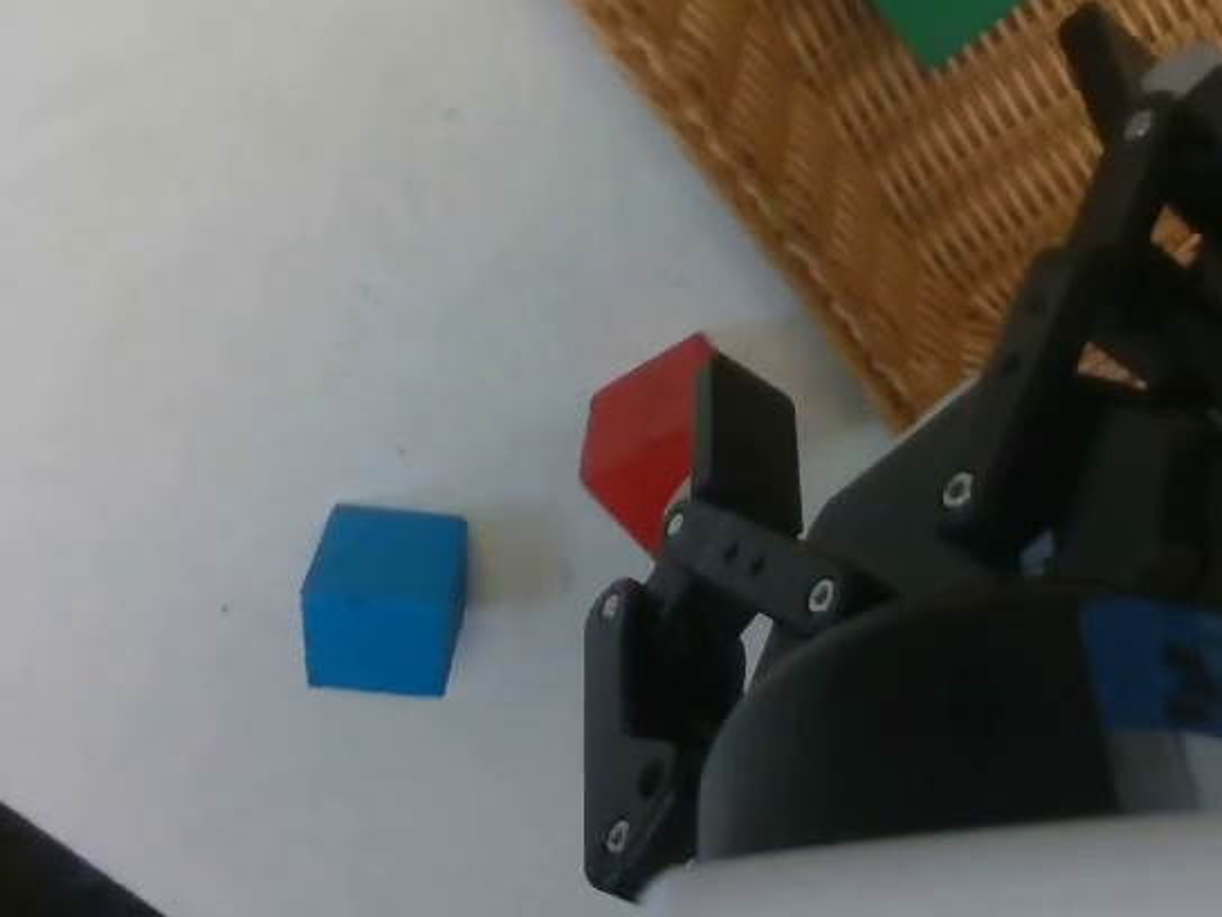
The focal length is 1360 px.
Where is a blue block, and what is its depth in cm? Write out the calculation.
Position in the image: (382, 596)
Edge pixels: (375, 692), (391, 510)
Apparent span = √((391 - 375)² + (692 - 510)²) = 183 px
True span ≈ 6.6 cm
Distance = focal length × true span / apparent span = 1360 × 6.6 / 183 = 49.0 cm
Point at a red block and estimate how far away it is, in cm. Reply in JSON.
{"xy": [641, 416], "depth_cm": 44.9}
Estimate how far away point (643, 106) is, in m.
0.42
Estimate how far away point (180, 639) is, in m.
0.56
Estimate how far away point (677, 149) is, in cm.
42.8
